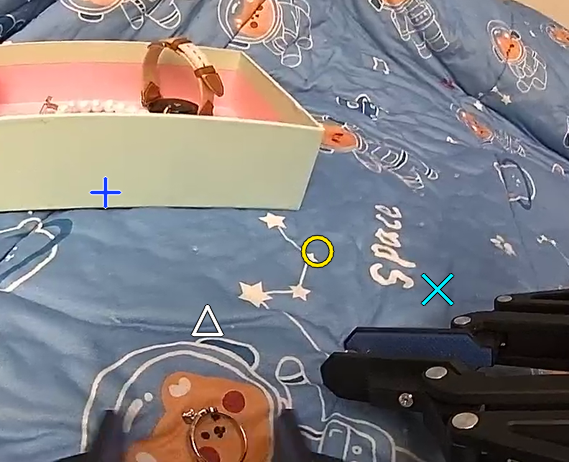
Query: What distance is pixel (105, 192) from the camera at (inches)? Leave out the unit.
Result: 7.6
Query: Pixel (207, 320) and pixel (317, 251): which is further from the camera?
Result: pixel (317, 251)
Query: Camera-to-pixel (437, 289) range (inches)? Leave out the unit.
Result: 8.6
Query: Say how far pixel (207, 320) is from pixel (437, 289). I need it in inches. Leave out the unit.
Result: 4.9
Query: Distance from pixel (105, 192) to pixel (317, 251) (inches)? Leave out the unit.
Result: 4.1
